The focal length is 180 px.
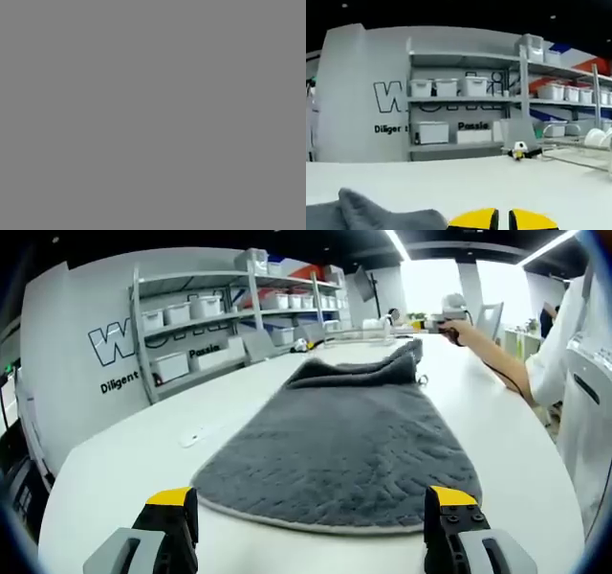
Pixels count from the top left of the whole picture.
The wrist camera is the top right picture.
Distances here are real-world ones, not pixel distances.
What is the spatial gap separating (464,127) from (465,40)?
4.737 ft

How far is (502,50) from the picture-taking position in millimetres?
2939

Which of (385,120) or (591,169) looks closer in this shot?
(591,169)

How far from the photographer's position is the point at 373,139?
2.497 meters

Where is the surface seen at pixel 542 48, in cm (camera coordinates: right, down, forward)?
(122.9, -104.9, 241.7)

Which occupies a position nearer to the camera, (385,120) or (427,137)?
(427,137)

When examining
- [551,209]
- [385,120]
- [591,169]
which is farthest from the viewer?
[385,120]

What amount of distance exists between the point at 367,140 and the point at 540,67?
288.8 cm

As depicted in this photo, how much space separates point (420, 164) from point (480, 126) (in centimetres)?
197.2

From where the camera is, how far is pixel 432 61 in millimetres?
2443

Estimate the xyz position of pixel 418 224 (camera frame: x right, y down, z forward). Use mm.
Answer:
(-90, 205, 295)

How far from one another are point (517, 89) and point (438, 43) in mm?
1517

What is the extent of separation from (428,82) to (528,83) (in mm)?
1761

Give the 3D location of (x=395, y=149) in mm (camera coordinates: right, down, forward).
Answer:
(-964, 490, 2551)

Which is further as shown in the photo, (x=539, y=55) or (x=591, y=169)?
(x=539, y=55)

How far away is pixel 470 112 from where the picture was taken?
276.6 cm

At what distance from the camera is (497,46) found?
2.933 meters

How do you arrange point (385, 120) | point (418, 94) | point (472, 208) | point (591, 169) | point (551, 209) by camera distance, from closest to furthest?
point (551, 209) → point (472, 208) → point (591, 169) → point (418, 94) → point (385, 120)

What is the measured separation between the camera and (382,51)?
258.9 centimetres

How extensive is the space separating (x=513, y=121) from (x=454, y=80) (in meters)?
0.899

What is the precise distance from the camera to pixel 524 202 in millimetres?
376

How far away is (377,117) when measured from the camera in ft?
8.316

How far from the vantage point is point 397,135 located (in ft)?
8.439
